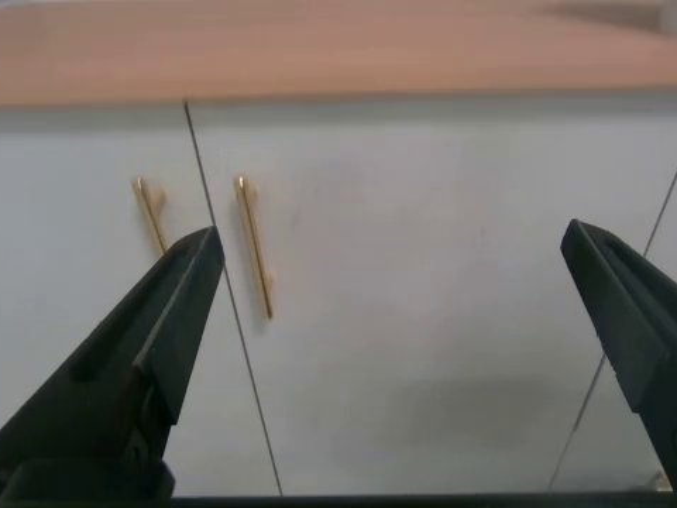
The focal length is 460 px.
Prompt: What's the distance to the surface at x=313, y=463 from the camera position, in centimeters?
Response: 65 cm

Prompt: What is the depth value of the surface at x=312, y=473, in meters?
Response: 0.67 m

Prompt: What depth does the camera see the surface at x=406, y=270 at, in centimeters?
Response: 43 cm

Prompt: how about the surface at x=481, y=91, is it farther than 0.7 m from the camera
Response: No

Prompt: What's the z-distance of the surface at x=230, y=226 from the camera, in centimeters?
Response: 41 cm

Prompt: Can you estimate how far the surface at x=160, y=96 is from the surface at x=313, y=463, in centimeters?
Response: 53 cm

